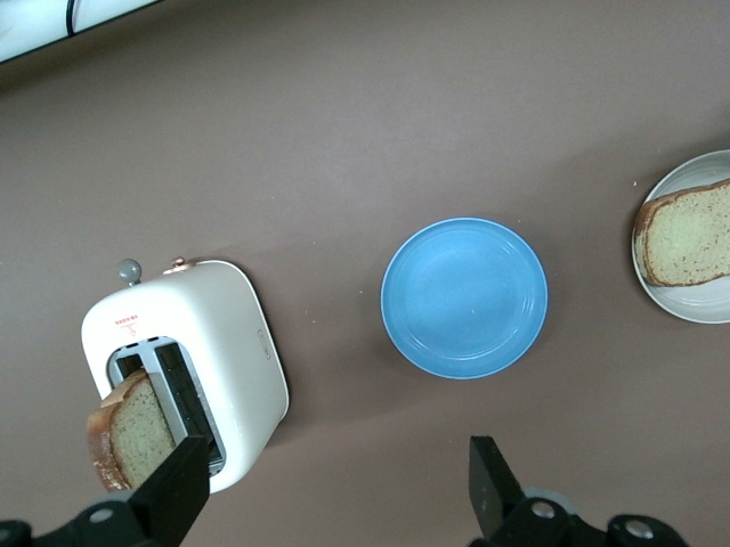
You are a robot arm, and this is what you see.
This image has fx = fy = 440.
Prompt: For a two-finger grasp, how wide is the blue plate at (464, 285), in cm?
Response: roughly 19.9 cm

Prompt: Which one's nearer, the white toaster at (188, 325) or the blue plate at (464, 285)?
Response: the white toaster

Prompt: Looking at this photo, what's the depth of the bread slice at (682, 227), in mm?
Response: roughly 490 mm

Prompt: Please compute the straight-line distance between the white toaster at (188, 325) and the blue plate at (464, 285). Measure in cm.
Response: roughly 31.8 cm

